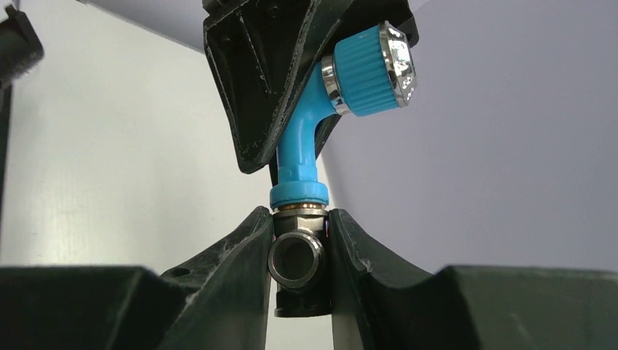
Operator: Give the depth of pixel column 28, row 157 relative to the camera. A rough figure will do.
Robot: 42 centimeters
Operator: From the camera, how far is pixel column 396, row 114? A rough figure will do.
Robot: 85 centimeters
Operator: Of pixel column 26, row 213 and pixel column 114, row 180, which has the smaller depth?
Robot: Pixel column 26, row 213
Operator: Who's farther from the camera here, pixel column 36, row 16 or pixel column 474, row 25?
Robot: Pixel column 474, row 25
